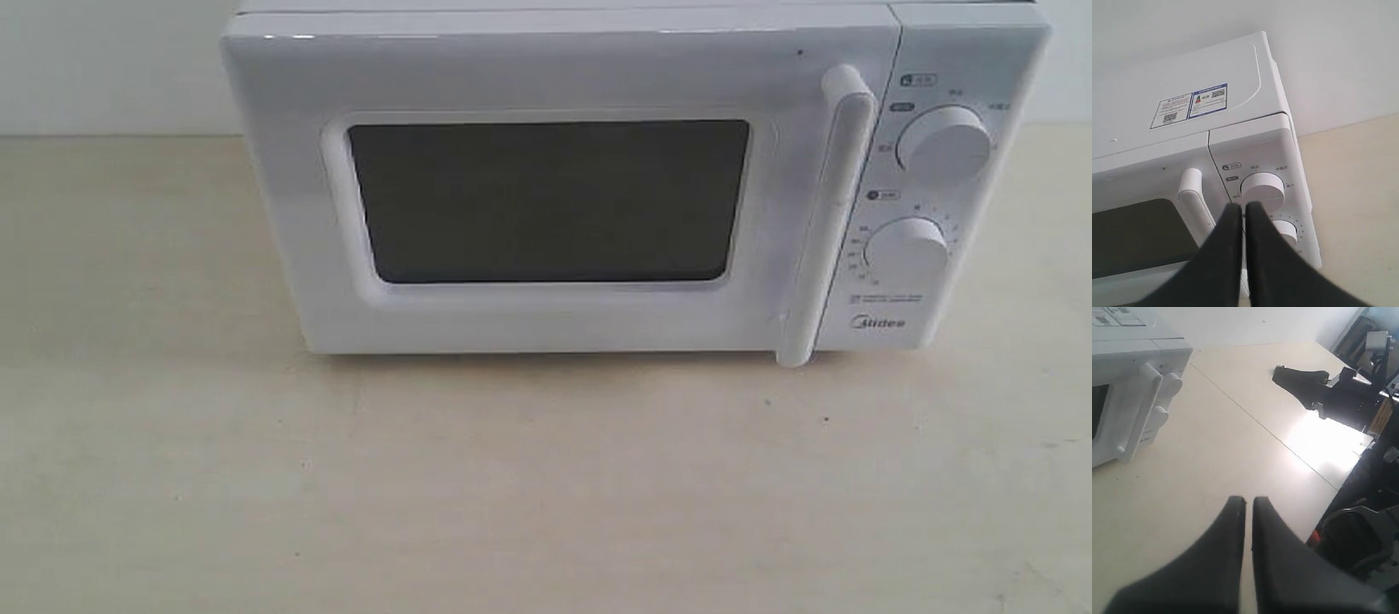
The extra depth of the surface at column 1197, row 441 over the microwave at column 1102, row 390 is 31.7 cm.
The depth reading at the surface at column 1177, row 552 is 52.0 cm.
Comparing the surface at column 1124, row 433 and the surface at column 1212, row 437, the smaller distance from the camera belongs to the surface at column 1124, row 433.
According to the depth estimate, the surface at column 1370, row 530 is 47.3 cm from the camera.
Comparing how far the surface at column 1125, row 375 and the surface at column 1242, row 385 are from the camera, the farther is the surface at column 1242, row 385.
